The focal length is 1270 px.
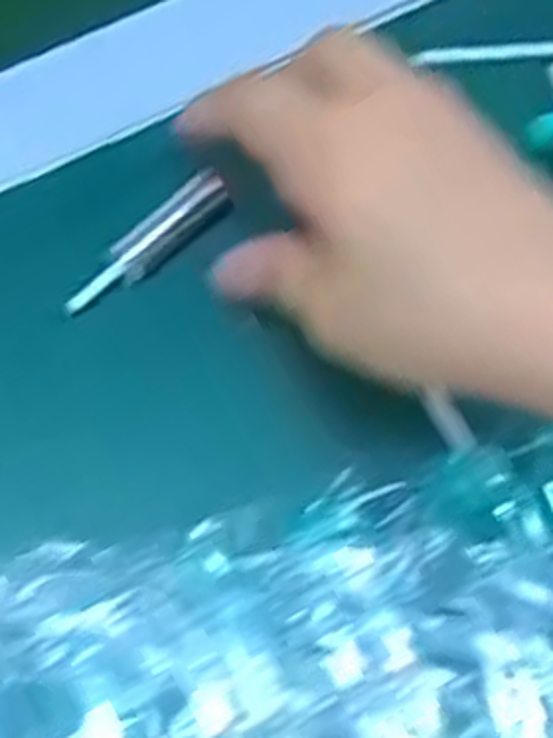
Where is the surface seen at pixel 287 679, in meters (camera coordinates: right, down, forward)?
(0.003, 0.090, 0.364)

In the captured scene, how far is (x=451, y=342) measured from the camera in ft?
1.140

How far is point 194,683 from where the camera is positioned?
0.364m

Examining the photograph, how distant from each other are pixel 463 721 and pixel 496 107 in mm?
218

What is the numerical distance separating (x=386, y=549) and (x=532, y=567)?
0.044 m

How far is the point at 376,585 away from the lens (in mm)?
372

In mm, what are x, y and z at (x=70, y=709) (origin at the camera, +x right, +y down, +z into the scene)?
(-59, 98, 357)

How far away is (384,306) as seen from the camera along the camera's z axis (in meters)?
0.355

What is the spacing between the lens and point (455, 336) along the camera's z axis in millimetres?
346

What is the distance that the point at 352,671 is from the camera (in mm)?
364

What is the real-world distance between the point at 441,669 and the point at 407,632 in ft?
0.047

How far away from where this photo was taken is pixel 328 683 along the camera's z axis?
0.362 m

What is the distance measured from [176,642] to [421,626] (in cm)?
7.1

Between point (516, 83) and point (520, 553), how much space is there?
0.173 metres

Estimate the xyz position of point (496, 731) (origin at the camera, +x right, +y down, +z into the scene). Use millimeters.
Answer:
(62, 102, 355)

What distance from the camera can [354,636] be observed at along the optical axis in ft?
1.207

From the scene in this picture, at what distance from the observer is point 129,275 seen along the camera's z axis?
42.0 centimetres
